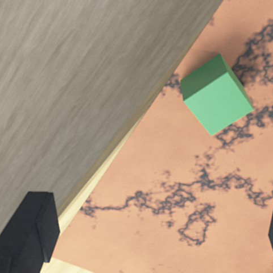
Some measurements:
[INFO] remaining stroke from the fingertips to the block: 11.8cm
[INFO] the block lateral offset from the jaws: right: 3.3cm
